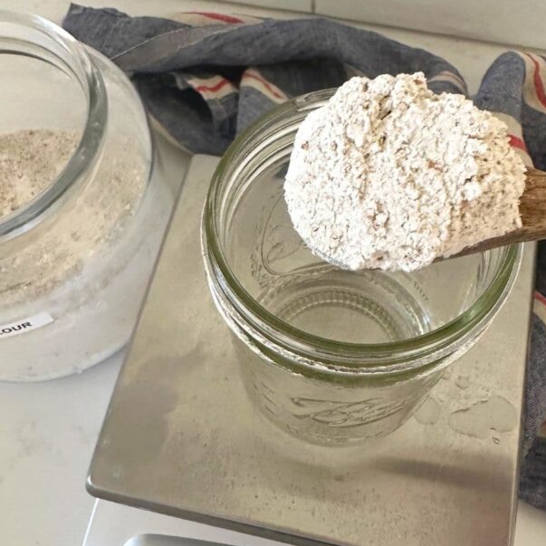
I need to know which of the jar rim at [297, 336] and the digital kitchen scale is farther from the camera. The digital kitchen scale.
How far from the camera would you say the pile of flour on spoon is? A rough figure will do. ~12 in.
Say how far the digital kitchen scale at [297, 523] is from the jar rim at [297, 336]. A rough figure will do. ~4 in.
Now find how far the pile of flour on spoon at [401, 176] is from point [26, 460]. A rough figure will do. ~9 in.
Find the real distance, not the image one, between point [420, 534] and point [439, 292]. A rough figure will do. ~4 in.
Tell me if point [439, 292] is nearer to the camera than 10 in. Nope.
Point [137, 197] is less than 10 in from camera, true? Nope.
